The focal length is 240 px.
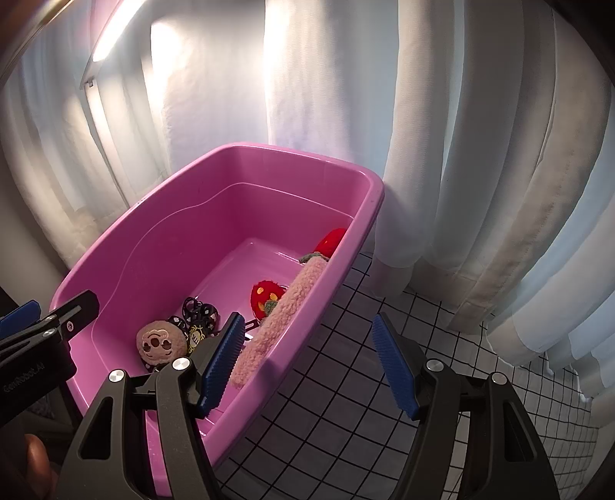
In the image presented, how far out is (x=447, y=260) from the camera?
0.293 m

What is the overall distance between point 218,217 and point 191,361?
31.6cm

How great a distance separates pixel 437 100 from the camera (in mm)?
147

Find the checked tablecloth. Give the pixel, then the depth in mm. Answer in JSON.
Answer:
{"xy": [346, 423], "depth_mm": 246}

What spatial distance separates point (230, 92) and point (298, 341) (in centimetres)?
37.2

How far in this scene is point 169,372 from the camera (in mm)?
67

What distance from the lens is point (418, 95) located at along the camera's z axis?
15.0 centimetres

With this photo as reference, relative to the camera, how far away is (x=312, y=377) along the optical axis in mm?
287

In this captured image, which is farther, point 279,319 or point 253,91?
point 253,91

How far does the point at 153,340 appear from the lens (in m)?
0.258

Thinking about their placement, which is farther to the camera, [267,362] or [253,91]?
[253,91]

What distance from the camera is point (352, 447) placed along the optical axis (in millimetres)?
225

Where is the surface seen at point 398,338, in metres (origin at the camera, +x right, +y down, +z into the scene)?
(0.038, 0.032, 0.093)

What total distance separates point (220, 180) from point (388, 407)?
0.398 m

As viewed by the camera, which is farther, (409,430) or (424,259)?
(424,259)

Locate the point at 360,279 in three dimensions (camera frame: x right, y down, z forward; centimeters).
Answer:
(8.5, 2.8, 38.5)

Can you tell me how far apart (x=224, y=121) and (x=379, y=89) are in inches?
10.15

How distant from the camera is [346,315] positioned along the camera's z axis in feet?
1.130
